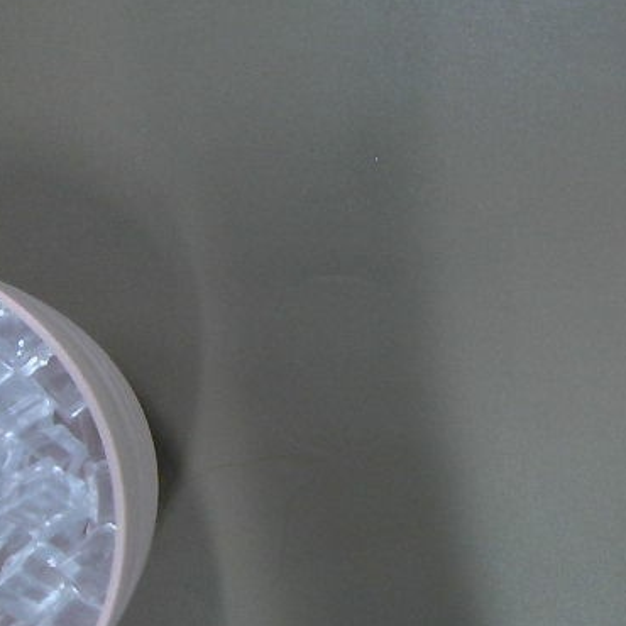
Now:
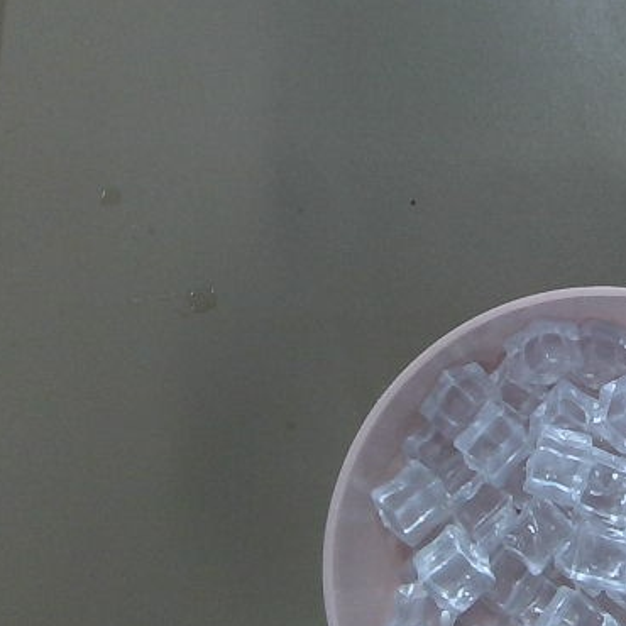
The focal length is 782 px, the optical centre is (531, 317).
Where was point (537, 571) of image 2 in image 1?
out of view
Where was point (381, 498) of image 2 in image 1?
out of view
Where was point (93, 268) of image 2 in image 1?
out of view
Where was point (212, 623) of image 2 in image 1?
out of view
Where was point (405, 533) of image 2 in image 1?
out of view
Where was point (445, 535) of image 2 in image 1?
out of view
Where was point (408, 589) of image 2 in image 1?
out of view
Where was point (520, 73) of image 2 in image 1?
out of view
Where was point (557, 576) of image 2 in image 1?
out of view
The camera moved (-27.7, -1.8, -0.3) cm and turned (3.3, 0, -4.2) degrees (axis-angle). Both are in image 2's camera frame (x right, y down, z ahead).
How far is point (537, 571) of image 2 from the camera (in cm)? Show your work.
Match in image 1: out of view, so can't triangulate
Estimated depth ~ 31.3 cm
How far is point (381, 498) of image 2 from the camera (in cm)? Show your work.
Match in image 1: out of view, so can't triangulate
Estimated depth ~ 30.9 cm
